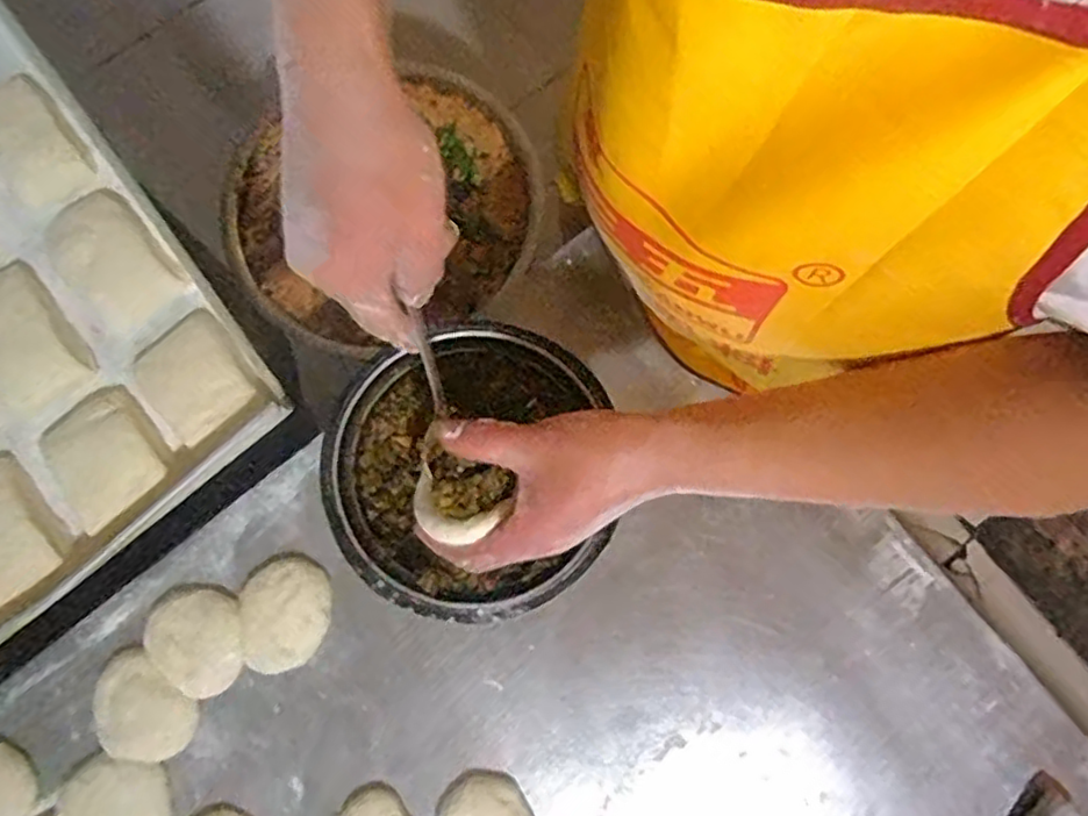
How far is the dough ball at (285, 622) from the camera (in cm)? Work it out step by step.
Endpoints: (283, 554), (283, 673)
Actual size ~ 8.8 cm
Apparent size = 673 - 554 = 119 px
Focal length ~ 740 px
Depth = focal length * actual size / apparent size = 740 * 8.8 / 119 = 54.7 cm
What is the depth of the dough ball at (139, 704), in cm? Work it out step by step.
Endpoints: (138, 647), (139, 762)
Actual size ~ 8.3 cm
Apparent size = sqrt((139 - 138)**2 + (762 - 647)**2) = 115 px
Depth = focal length * actual size / apparent size = 740 * 8.3 / 115 = 53.4 cm
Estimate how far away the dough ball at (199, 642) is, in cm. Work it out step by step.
Endpoints: (195, 584), (195, 700)
Actual size ~ 8.5 cm
Apparent size = 700 - 584 = 116 px
Depth = focal length * actual size / apparent size = 740 * 8.5 / 116 = 54.2 cm
